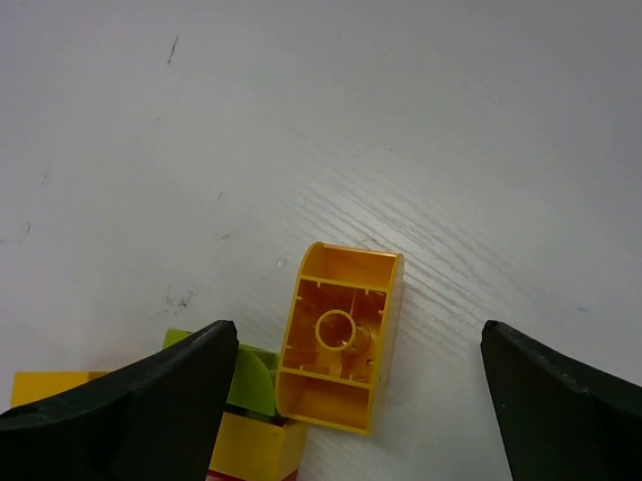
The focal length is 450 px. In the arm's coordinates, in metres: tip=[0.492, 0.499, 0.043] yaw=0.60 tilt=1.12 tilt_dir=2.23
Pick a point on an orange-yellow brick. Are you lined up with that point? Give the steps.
Orange-yellow brick: pixel (338, 338)
Going straight down, the gripper lands at: (356, 330)
Error right in the picture ≈ -0.006 m
Error up in the picture ≈ -0.003 m
Picture right, in the arm's axes = (cos(yaw), sin(yaw)) = (cos(0.60), sin(0.60)) = (0.825, 0.565)
Picture up, in the arm's axes = (-sin(yaw), cos(yaw)) = (-0.565, 0.825)
Move = error right × picture right + error up × picture up = -0.006 × (0.825, 0.565) + (-0.003) × (-0.565, 0.825) = (-0.003, -0.006) m
Goal = tip + move = (0.492, 0.499) + (-0.003, -0.006) = (0.489, 0.493) m
Distance to move = √((-0.003)² + (-0.006)²) = 0.007 m
Lined up (within 0.02 m)? 0.007 < 0.02, so yes
